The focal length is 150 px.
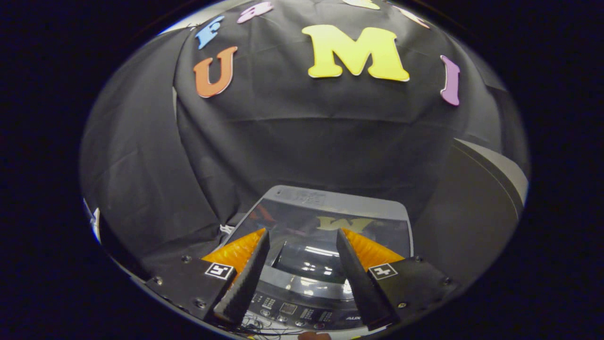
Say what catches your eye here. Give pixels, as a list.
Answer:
- pale curved panel (512,172)

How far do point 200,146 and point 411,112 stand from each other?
1.071 meters

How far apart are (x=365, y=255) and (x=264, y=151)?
0.647 metres

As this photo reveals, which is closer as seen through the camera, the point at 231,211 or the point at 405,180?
the point at 405,180

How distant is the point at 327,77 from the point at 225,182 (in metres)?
0.848

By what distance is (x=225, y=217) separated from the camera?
0.976 meters

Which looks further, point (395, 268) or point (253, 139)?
point (253, 139)

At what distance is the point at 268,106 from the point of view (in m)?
0.548

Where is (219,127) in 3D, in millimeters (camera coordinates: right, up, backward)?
(-445, 259, -658)

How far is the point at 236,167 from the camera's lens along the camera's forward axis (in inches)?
30.01

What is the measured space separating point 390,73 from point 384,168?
429 millimetres

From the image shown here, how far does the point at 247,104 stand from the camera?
0.563m

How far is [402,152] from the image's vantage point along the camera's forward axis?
1.642 feet

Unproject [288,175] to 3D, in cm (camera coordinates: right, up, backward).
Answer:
(-8.6, -2.0, -70.8)

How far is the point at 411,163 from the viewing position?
511mm

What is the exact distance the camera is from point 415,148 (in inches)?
18.68

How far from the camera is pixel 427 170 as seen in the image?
1.628 feet

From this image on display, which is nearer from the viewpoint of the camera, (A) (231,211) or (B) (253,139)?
(B) (253,139)
